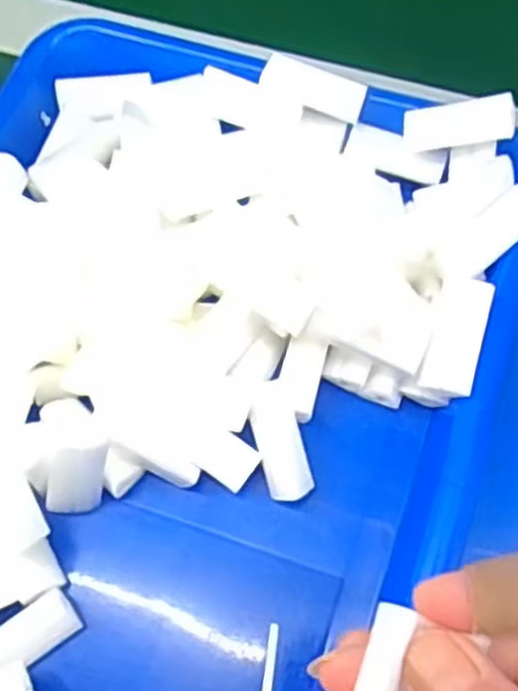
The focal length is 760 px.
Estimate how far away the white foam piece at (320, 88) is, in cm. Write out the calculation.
Edges: (263, 69), (362, 107)
Physical span ≈ 4.7 cm
Span in the image = √((362 - 263)² + (107 - 69)²) = 106 px
Depth = focal length × physical span / span in the image = 760 × 4.7 / 106 = 33.7 cm
